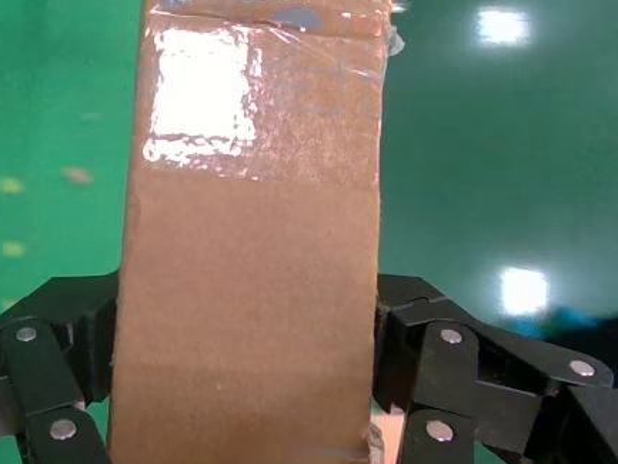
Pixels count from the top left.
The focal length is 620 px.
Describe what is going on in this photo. A brown cardboard box with shiny clear tape across its upper part sits between the black jaws of a gripper. Behind it is a smooth green surface with bright light reflections on the right and a few blurry coloured spots on the left.
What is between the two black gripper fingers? A brown cardboard box
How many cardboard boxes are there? One
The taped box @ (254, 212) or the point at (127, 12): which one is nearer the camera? The taped box @ (254, 212).
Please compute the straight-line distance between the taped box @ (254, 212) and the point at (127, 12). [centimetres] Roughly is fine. ~53cm.
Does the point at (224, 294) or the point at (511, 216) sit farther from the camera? The point at (511, 216).
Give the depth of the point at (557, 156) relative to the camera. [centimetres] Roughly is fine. ~76cm.
